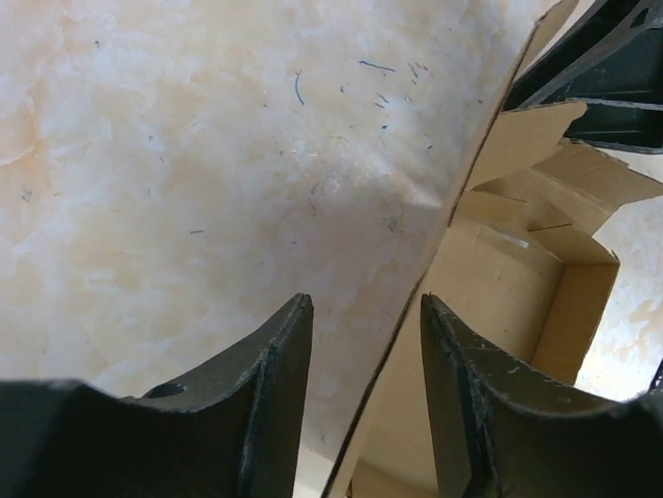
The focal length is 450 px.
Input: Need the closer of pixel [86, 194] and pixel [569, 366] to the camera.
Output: That would be pixel [86, 194].
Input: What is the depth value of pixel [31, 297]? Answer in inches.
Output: Roughly 9.3 inches.
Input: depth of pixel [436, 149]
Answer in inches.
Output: Its depth is about 11.7 inches.
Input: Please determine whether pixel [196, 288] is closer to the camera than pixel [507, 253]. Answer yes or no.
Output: yes
